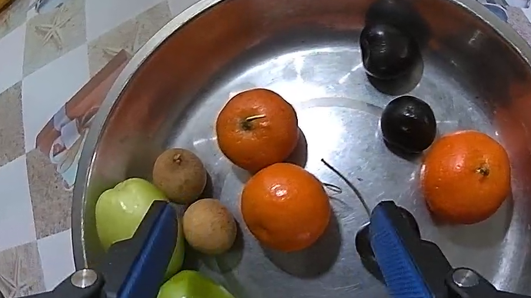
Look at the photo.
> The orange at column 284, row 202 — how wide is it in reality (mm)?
37 mm
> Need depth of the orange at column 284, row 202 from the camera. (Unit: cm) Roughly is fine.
13 cm
